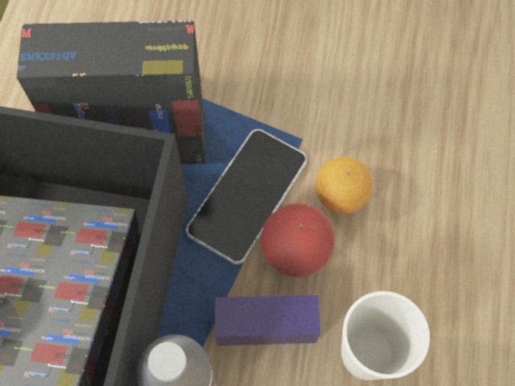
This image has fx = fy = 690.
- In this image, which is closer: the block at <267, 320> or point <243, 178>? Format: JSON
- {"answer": "block at <267, 320>"}
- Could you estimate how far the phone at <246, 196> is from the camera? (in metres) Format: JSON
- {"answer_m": 0.808}
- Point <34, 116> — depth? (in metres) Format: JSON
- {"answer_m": 0.661}
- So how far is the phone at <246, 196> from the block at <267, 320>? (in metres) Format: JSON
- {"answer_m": 0.162}
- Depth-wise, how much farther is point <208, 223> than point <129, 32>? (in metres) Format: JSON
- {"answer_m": 0.133}
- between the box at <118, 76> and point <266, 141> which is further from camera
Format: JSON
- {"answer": "point <266, 141>"}
